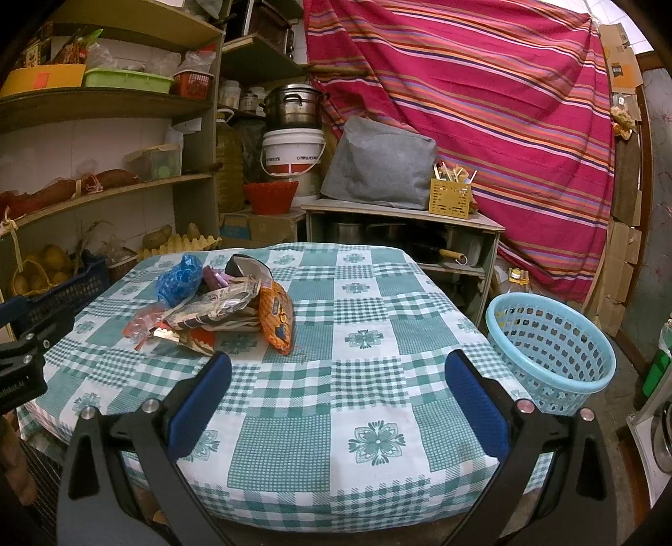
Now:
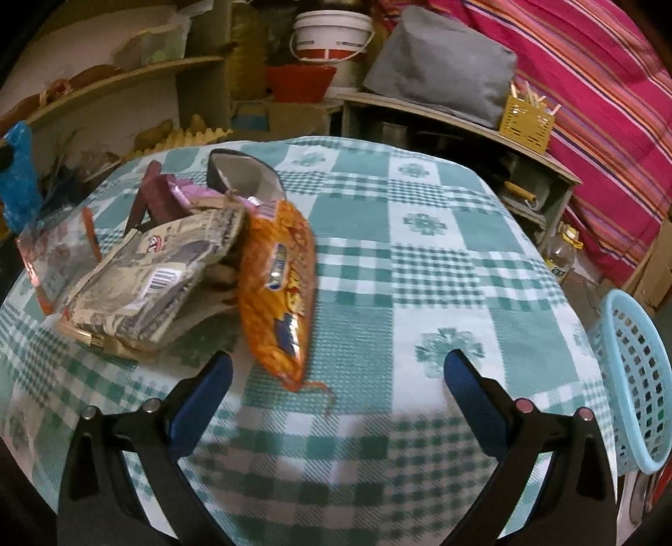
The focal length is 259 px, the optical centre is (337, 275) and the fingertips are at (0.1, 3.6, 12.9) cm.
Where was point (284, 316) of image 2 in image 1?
[280, 325]
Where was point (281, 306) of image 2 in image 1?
[278, 321]
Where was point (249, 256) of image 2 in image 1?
[262, 301]
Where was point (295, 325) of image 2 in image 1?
[285, 327]
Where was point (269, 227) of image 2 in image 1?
[269, 291]
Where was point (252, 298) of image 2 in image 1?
[265, 319]
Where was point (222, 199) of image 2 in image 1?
[246, 279]
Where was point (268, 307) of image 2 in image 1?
[272, 323]
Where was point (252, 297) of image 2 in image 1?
[265, 318]
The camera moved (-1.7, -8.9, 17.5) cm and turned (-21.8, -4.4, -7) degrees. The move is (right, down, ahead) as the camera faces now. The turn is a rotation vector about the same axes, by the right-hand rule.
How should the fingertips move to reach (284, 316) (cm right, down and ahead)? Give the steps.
Same point in image 1: (280, 325)
Lens distortion: small
With the camera's turn undone = (280, 325) rotated by (21.8, 4.4, 7) degrees = (301, 219)
Shift in y = 219 − 316 = -97 px
Pixels from centre = 219 − 275 = -56 px
Depth = (focal length × move down − pixels from centre × move ahead) ÷ shift = (259 × (-8.9) − (-56) × 17.5) ÷ (-97) = (-2305.1 − (-980)) ÷ (-97) = -1325.1 ÷ (-97) = 13.7 cm
Right of the camera = (x − centre x) × depth ÷ focal length = (284 − 337) × 13.7 ÷ 259 = -2.8 cm
Down from the camera = (y − centre y) × depth ÷ focal length = (316 − 275) × 13.7 ÷ 259 = 2.2 cm
Offset = (right, down, depth) − fingertips = (-2.8, 2.2, 13.7) − (0.1, 3.6, 12.9) = (-2.9, -1.4, 0.8) cm
If I closed now, would that point be between the fingertips? maybe
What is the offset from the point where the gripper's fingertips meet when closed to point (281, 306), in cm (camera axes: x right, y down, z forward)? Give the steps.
Same point in image 1: (278, 321)
Lens distortion: small
With the camera's turn undone = (278, 321) rotated by (21.8, 4.4, 7) degrees = (299, 215)
Shift in y = 215 − 306 = -91 px
Pixels from centre = 215 − 275 = -60 px
Depth = (focal length × move down − pixels from centre × move ahead) ÷ shift = (259 × (-8.9) − (-60) × 17.5) ÷ (-91) = (-2305.1 − (-1050)) ÷ (-91) = -1255.1 ÷ (-91) = 13.8 cm
Right of the camera = (x − centre x) × depth ÷ focal length = (281 − 337) × 13.8 ÷ 259 = -3.0 cm
Down from the camera = (y − centre y) × depth ÷ focal length = (306 − 275) × 13.8 ÷ 259 = 1.7 cm
Offset = (right, down, depth) − fingertips = (-3.0, 1.7, 13.8) − (0.1, 3.6, 12.9) = (-3.1, -1.9, 0.9) cm
If I closed now, would that point be between the fingertips? maybe
